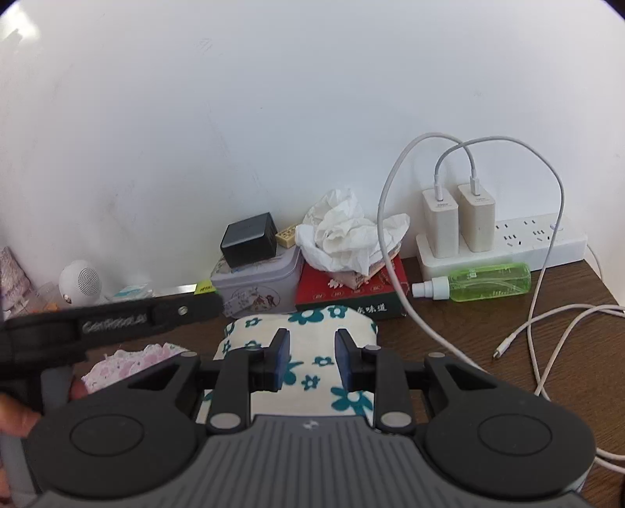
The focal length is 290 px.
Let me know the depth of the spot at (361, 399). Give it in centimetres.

About 17.0 centimetres.

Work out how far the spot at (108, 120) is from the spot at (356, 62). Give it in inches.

The distance is about 12.8 inches.

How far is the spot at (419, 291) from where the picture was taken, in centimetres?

Its depth is about 27.3 centimetres.

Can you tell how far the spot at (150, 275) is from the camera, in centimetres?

Roughly 44.3 centimetres.

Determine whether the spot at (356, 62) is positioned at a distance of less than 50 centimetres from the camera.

Yep

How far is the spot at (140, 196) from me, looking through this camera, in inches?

Roughly 14.0 inches from the viewpoint.

